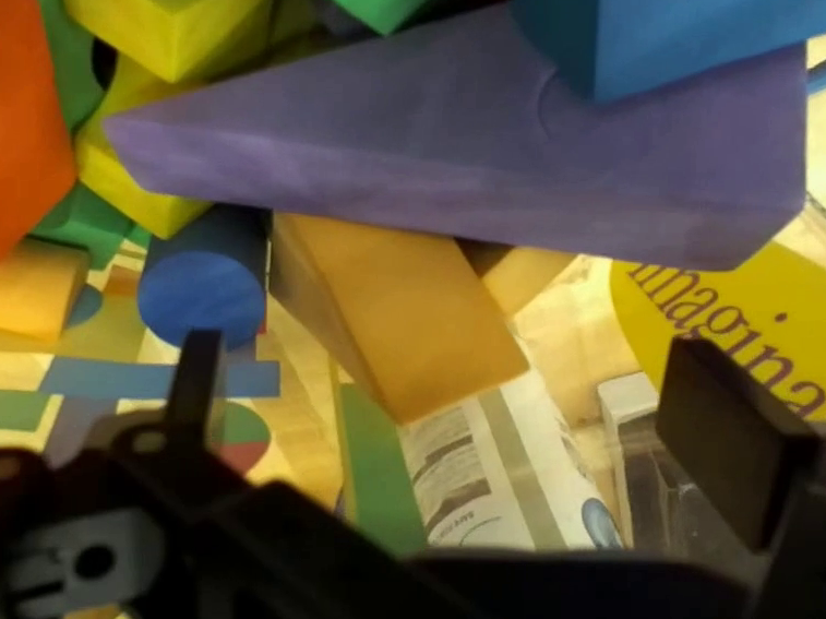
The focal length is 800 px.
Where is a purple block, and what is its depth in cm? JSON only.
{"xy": [417, 130], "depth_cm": 17.5}
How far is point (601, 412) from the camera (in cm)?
39.7
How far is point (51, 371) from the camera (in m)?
0.23
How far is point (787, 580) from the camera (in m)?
0.08
